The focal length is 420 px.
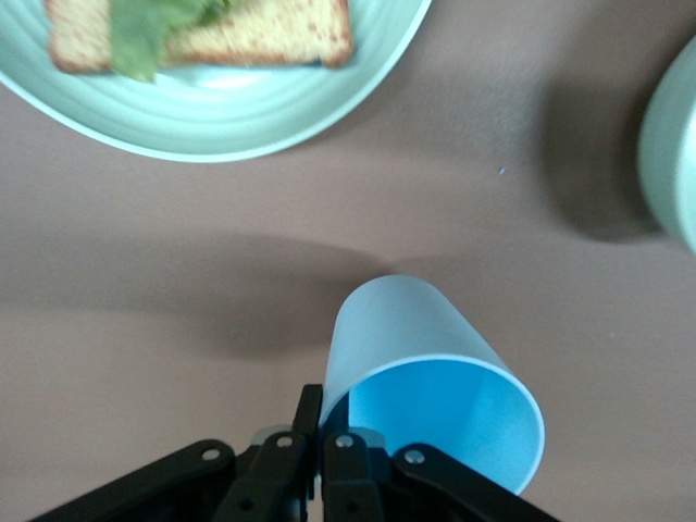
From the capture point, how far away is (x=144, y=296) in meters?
0.225

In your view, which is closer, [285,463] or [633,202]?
[285,463]

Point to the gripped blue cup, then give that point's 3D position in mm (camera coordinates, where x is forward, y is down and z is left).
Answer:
(431, 375), at (205, 54, -39)

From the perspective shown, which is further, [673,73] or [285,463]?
[673,73]

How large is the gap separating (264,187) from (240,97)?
0.141 feet

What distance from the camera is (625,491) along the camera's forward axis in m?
0.317

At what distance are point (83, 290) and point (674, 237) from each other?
28.7 centimetres

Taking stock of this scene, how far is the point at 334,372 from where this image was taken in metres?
0.149

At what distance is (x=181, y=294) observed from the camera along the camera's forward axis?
226 millimetres

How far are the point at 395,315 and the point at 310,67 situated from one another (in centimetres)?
11.1

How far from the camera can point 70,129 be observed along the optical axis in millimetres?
189

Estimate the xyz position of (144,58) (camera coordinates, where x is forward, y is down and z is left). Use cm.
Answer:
(14.9, -7.4, 7.4)

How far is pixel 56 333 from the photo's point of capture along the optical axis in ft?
0.753

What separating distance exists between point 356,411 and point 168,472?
10.4 centimetres

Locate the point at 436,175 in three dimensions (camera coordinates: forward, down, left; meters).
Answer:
(0.210, -0.045, -0.043)

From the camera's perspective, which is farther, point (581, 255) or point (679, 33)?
point (581, 255)

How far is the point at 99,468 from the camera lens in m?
0.270

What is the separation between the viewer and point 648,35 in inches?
7.48
